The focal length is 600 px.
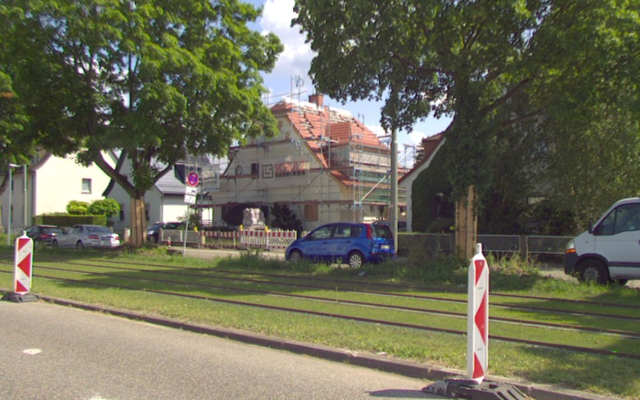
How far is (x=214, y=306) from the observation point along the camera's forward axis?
11.0 meters

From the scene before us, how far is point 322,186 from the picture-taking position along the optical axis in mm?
38075

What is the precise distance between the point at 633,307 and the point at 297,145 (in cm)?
3036

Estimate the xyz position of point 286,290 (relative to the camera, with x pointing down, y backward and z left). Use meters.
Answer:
(2.00, -13.65, 0.77)

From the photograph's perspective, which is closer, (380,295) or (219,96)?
(380,295)

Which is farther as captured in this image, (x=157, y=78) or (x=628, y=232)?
(x=157, y=78)

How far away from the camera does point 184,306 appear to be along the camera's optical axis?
35.5 ft

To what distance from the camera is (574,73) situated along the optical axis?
14238mm

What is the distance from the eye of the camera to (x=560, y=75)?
15.7m

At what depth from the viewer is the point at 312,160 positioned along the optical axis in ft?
128

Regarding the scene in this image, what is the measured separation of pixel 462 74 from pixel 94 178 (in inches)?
2239

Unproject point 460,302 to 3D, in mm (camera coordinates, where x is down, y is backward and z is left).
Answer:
(1892, -11365, -2674)

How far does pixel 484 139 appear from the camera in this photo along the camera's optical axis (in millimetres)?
16514

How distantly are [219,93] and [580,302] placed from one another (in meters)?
20.2

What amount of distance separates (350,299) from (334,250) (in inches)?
293

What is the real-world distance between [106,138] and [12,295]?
13390 mm

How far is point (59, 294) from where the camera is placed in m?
12.1

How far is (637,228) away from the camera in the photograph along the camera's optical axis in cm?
1362

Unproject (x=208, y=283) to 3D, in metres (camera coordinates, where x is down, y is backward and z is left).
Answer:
(2.06, -15.16, 2.81)

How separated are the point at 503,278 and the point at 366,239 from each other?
5.23 metres

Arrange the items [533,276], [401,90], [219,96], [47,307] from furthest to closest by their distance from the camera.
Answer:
[219,96] → [401,90] → [533,276] → [47,307]

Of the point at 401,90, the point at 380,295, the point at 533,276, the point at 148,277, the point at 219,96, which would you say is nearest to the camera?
the point at 380,295

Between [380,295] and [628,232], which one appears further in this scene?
[628,232]
